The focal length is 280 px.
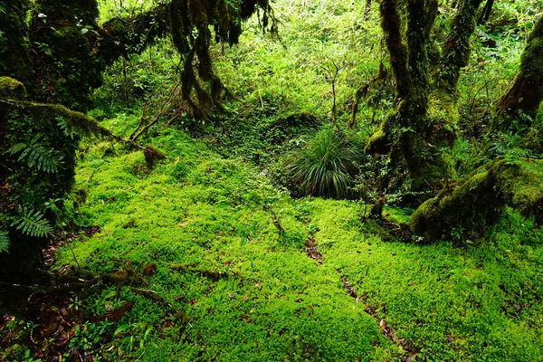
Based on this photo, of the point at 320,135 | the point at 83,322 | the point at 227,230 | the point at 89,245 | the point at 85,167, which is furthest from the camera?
the point at 320,135

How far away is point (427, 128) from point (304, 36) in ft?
28.9

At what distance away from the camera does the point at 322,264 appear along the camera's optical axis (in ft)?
14.1

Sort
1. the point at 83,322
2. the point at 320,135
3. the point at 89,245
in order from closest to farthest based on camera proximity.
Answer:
the point at 83,322 < the point at 89,245 < the point at 320,135

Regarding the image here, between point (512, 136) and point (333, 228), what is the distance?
3.01 meters

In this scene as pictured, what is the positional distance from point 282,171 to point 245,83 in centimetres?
408

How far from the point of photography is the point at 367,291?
3.78m

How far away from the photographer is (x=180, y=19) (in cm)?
426

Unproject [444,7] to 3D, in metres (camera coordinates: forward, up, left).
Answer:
(6.84, 4.18, -4.18)

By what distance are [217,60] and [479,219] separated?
8.18 m

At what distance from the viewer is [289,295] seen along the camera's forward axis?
11.9ft

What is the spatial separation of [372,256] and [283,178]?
295cm

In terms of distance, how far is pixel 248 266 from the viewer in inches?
159

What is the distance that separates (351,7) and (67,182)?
11135 mm

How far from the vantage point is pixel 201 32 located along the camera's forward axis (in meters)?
4.07

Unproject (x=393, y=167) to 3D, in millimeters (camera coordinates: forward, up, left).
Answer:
(5402, 250, -2320)

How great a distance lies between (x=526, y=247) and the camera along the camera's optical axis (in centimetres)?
411

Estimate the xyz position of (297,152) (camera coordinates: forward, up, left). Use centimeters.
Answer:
(709, 71, -64)

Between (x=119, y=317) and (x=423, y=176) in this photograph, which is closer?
(x=119, y=317)

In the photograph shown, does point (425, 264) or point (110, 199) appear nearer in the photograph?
point (425, 264)

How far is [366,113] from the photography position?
802cm

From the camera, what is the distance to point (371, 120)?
293 inches

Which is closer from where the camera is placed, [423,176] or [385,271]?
[385,271]
